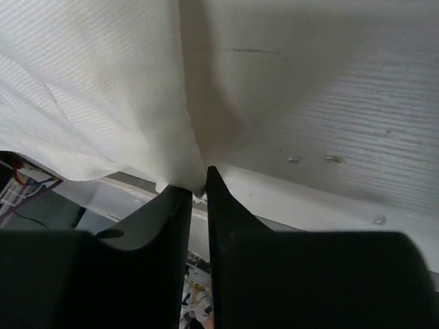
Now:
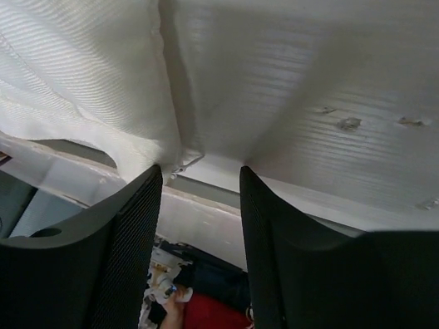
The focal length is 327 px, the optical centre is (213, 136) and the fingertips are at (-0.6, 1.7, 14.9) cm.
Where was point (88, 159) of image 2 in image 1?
[125, 183]
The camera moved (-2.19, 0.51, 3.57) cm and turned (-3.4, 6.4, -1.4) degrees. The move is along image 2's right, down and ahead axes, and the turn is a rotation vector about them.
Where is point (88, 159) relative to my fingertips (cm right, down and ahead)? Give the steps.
In image 1: (125, 183)
Lens distortion: small
With the camera's turn undone = (125, 183) rotated by (3.4, -6.4, 1.4) degrees = (84, 162)
Disparity in x = 84 − 88 = -4 px, too small to triangulate
Estimated depth ≈ 26.7 cm
Right of the camera = (x − centre x) × depth ÷ focal length = (88 − 213) × 26.7 ÷ 327 = -10.2 cm
Down from the camera = (y − centre y) × depth ÷ focal length = (159 − 136) × 26.7 ÷ 327 = 1.9 cm
Offset = (right, down, depth) − fingertips = (-10.2, 1.9, 26.7) − (-0.6, 1.7, 14.9) = (-9.6, 0.2, 11.8) cm
Is that point where the fingertips would close? no
